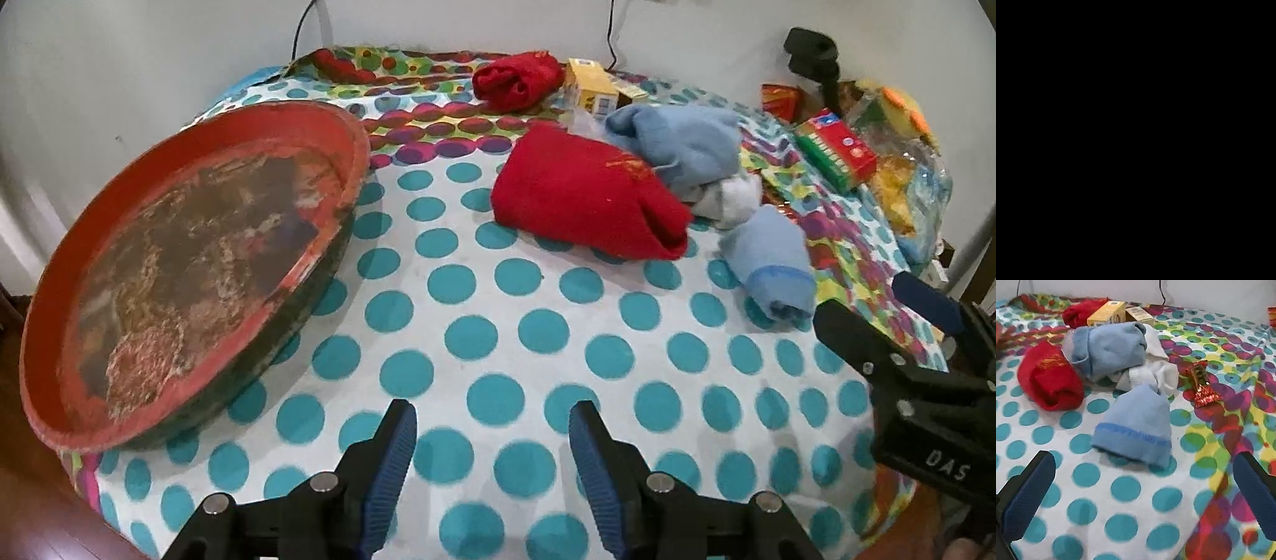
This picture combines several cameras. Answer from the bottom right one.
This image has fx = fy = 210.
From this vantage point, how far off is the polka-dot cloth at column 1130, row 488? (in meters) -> roughly 0.160 m
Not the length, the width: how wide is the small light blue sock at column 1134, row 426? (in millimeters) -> roughly 56 mm
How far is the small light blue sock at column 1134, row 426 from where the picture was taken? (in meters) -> roughly 0.167 m
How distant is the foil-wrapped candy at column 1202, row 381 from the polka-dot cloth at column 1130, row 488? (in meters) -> roughly 0.136 m
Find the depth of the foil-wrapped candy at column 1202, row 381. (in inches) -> roughly 9.1 in
